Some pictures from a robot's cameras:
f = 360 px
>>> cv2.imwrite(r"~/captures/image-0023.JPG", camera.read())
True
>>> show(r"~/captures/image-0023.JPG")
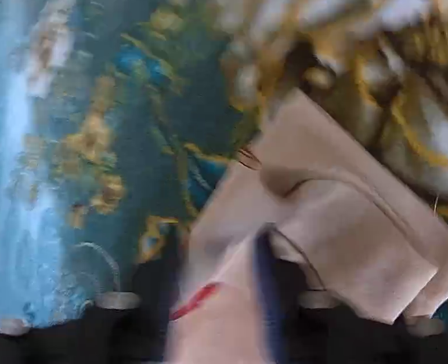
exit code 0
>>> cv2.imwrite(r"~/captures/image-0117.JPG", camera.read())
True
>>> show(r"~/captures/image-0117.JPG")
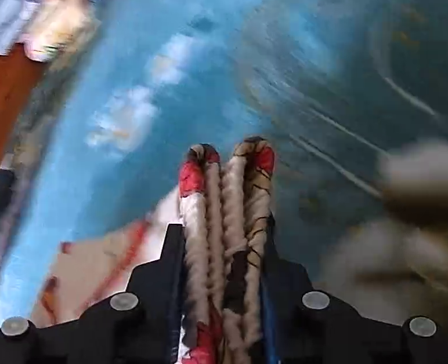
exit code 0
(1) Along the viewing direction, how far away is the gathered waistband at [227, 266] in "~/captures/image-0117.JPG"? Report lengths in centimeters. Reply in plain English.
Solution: Estimated at 10.5 cm.
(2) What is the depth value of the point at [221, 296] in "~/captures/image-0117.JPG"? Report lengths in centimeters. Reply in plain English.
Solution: I'd say 9.8 cm.
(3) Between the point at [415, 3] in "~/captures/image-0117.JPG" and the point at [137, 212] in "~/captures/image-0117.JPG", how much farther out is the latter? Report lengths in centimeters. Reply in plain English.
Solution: That's about 12.6 cm.
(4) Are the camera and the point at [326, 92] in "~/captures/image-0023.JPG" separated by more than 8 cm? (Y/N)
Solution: Y
